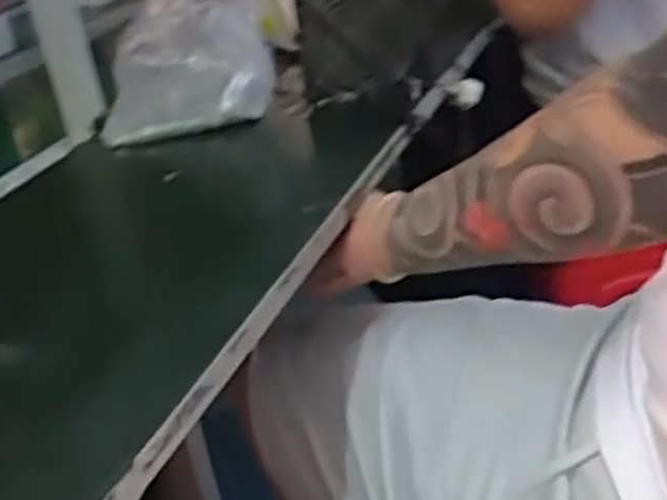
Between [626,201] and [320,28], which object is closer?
[626,201]

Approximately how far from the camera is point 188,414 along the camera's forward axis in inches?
16.74

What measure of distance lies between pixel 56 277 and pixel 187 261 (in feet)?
0.40

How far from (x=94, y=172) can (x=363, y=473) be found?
0.37 meters

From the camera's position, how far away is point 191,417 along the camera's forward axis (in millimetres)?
427

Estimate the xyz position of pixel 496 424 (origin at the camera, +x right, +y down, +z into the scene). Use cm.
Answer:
(9.9, 10.8, 51.5)

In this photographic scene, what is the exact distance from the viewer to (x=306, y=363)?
0.71 meters

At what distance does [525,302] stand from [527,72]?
657 millimetres

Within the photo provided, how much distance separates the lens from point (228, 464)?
970mm

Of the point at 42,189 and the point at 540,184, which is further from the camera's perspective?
the point at 42,189

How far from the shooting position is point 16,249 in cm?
69.8

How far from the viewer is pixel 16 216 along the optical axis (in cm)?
69.9

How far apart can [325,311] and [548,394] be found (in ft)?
0.83

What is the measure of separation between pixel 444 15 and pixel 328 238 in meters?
0.68

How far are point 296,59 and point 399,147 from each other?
313 millimetres

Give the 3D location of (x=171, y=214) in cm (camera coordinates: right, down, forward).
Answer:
(-15.1, -3.3, 76.2)

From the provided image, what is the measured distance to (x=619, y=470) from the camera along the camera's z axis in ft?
1.28

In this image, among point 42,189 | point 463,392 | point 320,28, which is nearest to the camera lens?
point 463,392

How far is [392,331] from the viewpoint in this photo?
0.64 m

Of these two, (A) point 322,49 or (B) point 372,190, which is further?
(A) point 322,49

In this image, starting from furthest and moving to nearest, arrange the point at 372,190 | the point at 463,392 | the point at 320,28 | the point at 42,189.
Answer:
the point at 320,28 > the point at 42,189 > the point at 372,190 > the point at 463,392

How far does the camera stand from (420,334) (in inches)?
24.43

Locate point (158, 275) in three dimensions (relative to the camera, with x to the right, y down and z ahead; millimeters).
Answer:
(-164, 24, 762)
